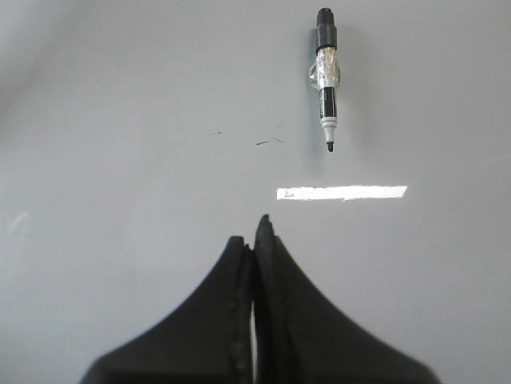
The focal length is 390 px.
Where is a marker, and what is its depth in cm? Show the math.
Location: (323, 74)
Opposite edges: (312, 80), (338, 80)
Apparent size = 338 - 312 = 26 px
Actual size: about 2.4 cm
Depth = focal length * actual size / apparent size = 390 * 2.4 / 26 = 36.0 cm
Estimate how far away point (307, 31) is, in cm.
38.8
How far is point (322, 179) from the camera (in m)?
0.365
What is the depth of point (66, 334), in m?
0.343
